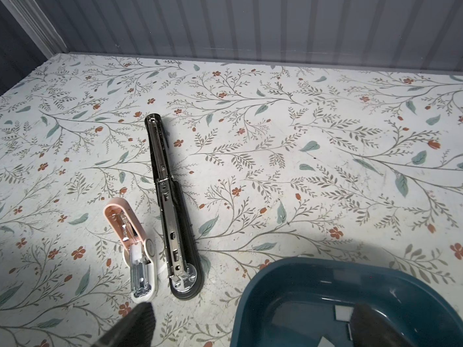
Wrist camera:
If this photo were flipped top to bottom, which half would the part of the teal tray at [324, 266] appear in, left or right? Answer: Right
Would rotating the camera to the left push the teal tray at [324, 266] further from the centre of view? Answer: Yes
